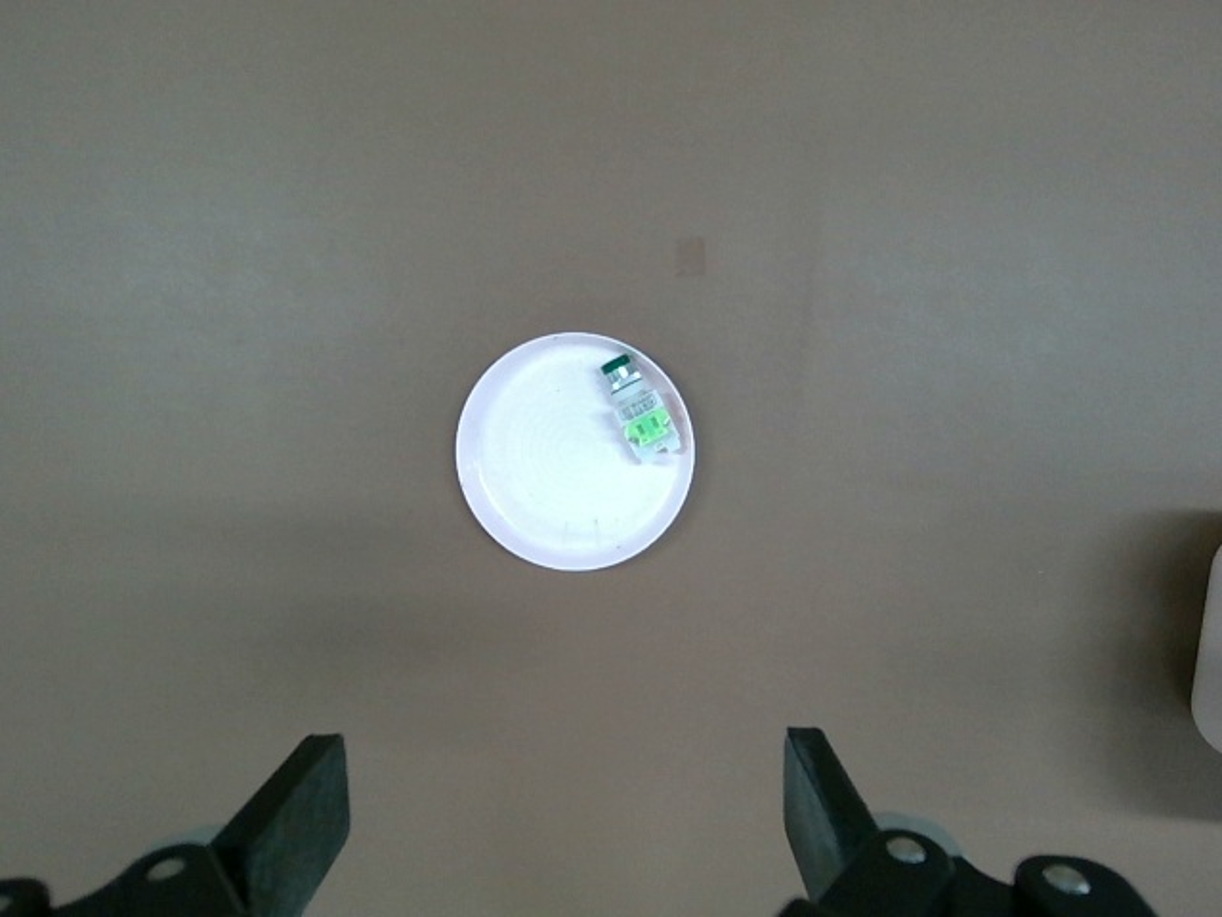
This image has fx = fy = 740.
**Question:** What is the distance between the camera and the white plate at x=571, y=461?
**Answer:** 23.1 inches.

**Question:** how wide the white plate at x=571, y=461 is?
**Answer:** 7.4 inches.

